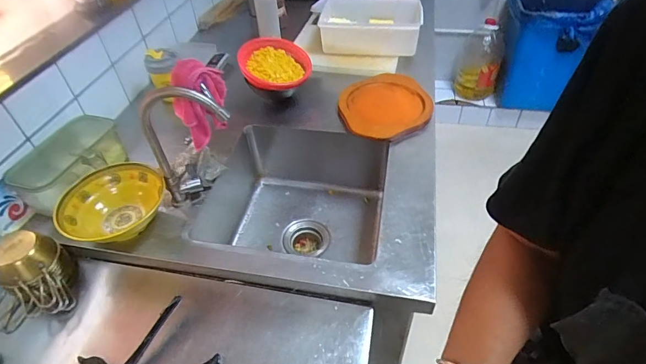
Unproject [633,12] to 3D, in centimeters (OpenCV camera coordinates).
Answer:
(16.6, -9.1, 21.2)

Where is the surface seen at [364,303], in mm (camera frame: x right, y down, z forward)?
(69, 202, 656)

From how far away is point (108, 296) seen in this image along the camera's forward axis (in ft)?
2.240

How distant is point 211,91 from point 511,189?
0.531 metres

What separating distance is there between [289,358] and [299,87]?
61.7 centimetres

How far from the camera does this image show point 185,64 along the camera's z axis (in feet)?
2.140

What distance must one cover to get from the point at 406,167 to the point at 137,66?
2.461 ft

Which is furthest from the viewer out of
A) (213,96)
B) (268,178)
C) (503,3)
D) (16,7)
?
(503,3)

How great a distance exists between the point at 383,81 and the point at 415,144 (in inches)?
9.55

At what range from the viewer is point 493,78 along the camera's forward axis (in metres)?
2.014

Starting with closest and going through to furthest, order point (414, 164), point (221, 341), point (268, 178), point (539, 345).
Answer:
1. point (539, 345)
2. point (221, 341)
3. point (414, 164)
4. point (268, 178)

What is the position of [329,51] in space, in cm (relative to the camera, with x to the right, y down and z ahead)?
(1.9, -38.4, 115.1)

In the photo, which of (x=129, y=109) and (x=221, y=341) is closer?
(x=221, y=341)

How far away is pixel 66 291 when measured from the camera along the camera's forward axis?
2.200ft

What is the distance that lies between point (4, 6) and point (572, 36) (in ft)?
6.795

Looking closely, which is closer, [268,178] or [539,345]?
[539,345]

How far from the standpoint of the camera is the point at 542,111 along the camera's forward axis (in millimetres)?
1950

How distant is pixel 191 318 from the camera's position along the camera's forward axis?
0.647 meters

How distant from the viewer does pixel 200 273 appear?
70.0 cm

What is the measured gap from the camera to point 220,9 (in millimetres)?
1419

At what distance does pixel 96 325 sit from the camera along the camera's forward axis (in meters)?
0.648

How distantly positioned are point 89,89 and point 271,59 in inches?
17.65

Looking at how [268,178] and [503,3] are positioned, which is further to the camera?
[503,3]
